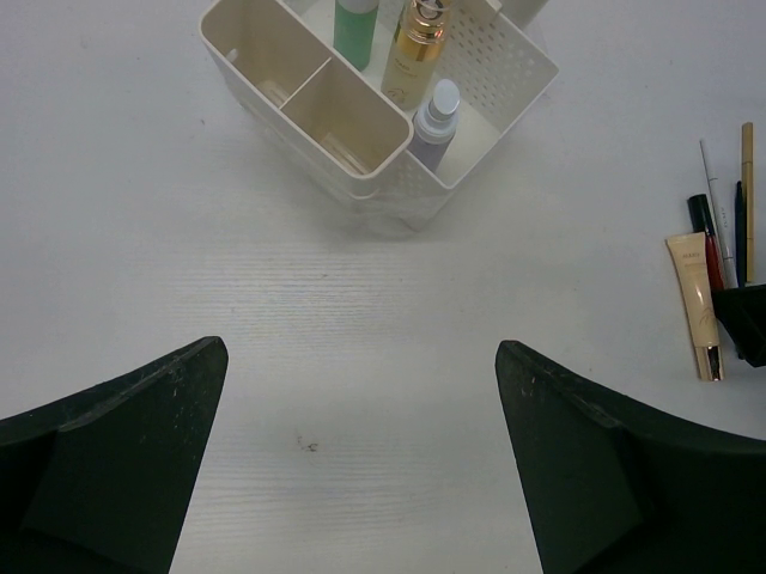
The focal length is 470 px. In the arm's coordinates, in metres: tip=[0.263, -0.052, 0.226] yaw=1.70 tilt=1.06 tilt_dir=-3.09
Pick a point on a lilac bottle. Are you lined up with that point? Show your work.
Lilac bottle: at (437, 120)
Going straight down, the gripper lands at: (331, 364)
Gap right in the image ≈ 0.059 m
Gap up in the image ≈ 0.151 m
Image right, in the arm's axes = (cos(yaw), sin(yaw)) = (cos(1.70), sin(1.70)) = (-0.129, 0.992)
Image up, in the arm's axes = (-sin(yaw), cos(yaw)) = (-0.992, -0.129)
Move = gap right × image right + gap up × image up = 0.059 × (-0.129, 0.992) + 0.151 × (-0.992, -0.129) = (-0.157, 0.039) m
Target = tip + move = (0.263, -0.052) + (-0.157, 0.039) = (0.106, -0.013) m
Distance to move = √((-0.157)² + 0.039²) = 0.162 m
Lined up (within 0.02 m)? 0.162 ≥ 0.02, so no
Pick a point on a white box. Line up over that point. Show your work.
White box: at (348, 101)
Going straight down, the gripper lands at: (331, 364)
Gap right in the image ≈ 0.002 m
Gap up in the image ≈ 0.150 m
Image right, in the arm's axes = (cos(yaw), sin(yaw)) = (cos(1.70), sin(1.70)) = (-0.129, 0.992)
Image up, in the arm's axes = (-sin(yaw), cos(yaw)) = (-0.992, -0.129)
Move = gap right × image right + gap up × image up = 0.002 × (-0.129, 0.992) + 0.150 × (-0.992, -0.129) = (-0.149, -0.017) m
Target = tip + move = (0.263, -0.052) + (-0.149, -0.017) = (0.114, -0.069) m
Distance to move = √((-0.149)² + (-0.017)²) = 0.150 m
Lined up to begin with (within 0.02 m)? 0.150 ≥ 0.02, so no
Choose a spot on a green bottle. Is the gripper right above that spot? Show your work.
Green bottle: at (356, 29)
Going straight down, the gripper lands at: (331, 364)
Gap right in the image ≈ 0.010 m
Gap up in the image ≈ 0.240 m
Image right, in the arm's axes = (cos(yaw), sin(yaw)) = (cos(1.70), sin(1.70)) = (-0.129, 0.992)
Image up, in the arm's axes = (-sin(yaw), cos(yaw)) = (-0.992, -0.129)
Move = gap right × image right + gap up × image up = 0.010 × (-0.129, 0.992) + 0.240 × (-0.992, -0.129) = (-0.239, -0.021) m
Target = tip + move = (0.263, -0.052) + (-0.239, -0.021) = (0.024, -0.073) m
Distance to move = √((-0.239)² + (-0.021)²) = 0.240 m
Lined up (within 0.02 m)? 0.240 ≥ 0.02, so no
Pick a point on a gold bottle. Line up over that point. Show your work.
Gold bottle: at (415, 54)
Going straight down, the gripper lands at: (331, 364)
Gap right in the image ≈ 0.050 m
Gap up in the image ≈ 0.210 m
Image right, in the arm's axes = (cos(yaw), sin(yaw)) = (cos(1.70), sin(1.70)) = (-0.129, 0.992)
Image up, in the arm's axes = (-sin(yaw), cos(yaw)) = (-0.992, -0.129)
Move = gap right × image right + gap up × image up = 0.050 × (-0.129, 0.992) + 0.210 × (-0.992, -0.129) = (-0.215, 0.023) m
Target = tip + move = (0.263, -0.052) + (-0.215, 0.023) = (0.048, -0.029) m
Distance to move = √((-0.215)² + 0.023²) = 0.216 m
Lined up to begin with (within 0.02 m)? 0.216 ≥ 0.02, so no
